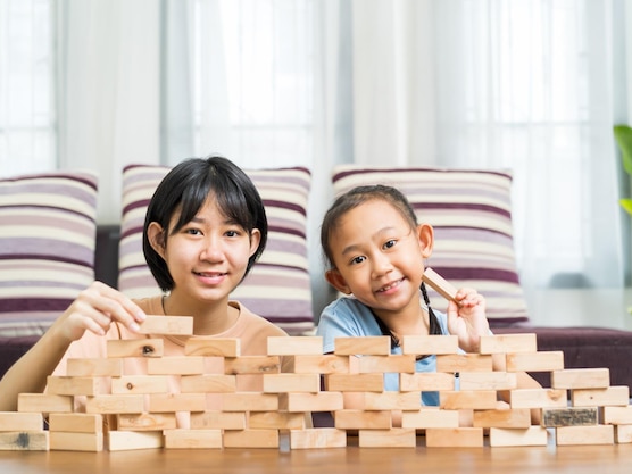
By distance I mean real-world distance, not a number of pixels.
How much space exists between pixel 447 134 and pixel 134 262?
3.91 ft

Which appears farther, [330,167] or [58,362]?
[330,167]

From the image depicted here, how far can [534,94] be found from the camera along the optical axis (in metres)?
3.42

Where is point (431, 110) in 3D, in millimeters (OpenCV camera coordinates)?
(398, -435, 3394)

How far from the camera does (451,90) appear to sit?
3410 mm

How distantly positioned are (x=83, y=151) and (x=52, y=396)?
94.4 inches

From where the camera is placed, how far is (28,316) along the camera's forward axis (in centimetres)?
273

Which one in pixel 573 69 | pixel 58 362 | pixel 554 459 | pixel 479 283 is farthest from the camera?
pixel 573 69

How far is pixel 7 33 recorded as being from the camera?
3.34m

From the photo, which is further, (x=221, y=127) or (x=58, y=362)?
(x=221, y=127)

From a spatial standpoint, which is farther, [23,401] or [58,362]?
[58,362]

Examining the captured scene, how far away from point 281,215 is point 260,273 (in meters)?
0.21

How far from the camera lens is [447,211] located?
2976 millimetres

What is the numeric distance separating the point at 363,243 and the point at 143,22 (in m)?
2.18

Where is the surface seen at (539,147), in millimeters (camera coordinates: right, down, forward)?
(773, -311, 3403)

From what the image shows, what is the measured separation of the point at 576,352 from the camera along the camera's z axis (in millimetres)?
2315

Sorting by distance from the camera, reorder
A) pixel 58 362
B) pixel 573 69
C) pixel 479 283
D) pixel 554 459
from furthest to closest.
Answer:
pixel 573 69 → pixel 479 283 → pixel 58 362 → pixel 554 459

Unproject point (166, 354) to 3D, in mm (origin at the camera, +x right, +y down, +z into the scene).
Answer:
(-218, 171, 1440)

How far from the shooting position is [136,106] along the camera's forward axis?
3350 mm

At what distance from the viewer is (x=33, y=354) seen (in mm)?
1230

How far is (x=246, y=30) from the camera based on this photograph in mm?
3386

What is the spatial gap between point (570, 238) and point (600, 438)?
2.47m

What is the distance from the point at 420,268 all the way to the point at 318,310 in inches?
68.9
